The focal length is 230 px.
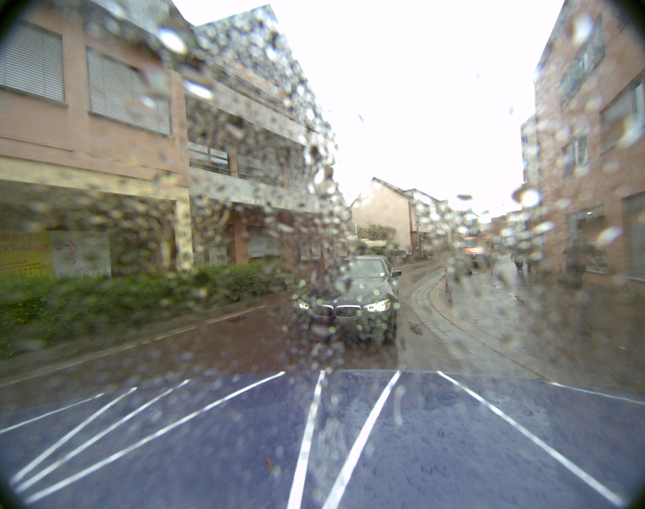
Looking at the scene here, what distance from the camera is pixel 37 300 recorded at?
361cm

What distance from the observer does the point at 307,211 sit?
11.9m

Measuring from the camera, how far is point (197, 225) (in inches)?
366

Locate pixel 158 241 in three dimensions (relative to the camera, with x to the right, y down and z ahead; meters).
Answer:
(-6.07, -0.58, 8.32)

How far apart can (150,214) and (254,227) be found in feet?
14.1

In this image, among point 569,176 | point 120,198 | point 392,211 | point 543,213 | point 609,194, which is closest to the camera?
point 120,198

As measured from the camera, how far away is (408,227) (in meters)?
27.4

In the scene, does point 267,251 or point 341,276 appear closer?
point 341,276

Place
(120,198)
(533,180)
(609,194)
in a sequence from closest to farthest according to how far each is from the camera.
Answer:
(120,198), (609,194), (533,180)

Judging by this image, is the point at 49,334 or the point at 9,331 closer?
the point at 9,331

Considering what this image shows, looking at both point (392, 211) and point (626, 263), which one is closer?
point (626, 263)

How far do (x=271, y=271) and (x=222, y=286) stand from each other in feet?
7.47

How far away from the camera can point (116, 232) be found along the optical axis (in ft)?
24.5

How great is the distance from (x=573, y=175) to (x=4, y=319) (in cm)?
1604

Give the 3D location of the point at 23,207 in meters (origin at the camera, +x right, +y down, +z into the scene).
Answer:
(-7.81, -1.29, 5.88)

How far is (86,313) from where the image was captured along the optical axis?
13.2ft

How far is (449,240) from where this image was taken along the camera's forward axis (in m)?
42.2

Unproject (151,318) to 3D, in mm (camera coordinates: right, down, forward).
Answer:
(-3750, 1350, 4931)

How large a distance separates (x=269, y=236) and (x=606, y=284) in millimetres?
13019

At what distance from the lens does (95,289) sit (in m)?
4.28

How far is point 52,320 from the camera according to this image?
12.0ft

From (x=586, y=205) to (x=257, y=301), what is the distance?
1216 centimetres

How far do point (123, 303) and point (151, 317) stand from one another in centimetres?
71
